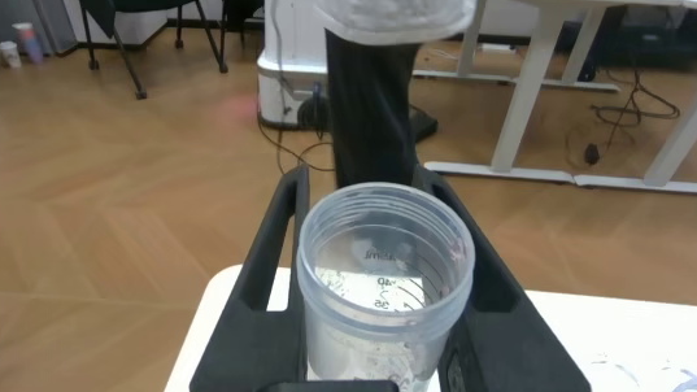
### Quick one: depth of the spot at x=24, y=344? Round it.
approx. 1.0 m

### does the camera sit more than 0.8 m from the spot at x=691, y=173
yes

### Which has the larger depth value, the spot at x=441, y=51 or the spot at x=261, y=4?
the spot at x=441, y=51

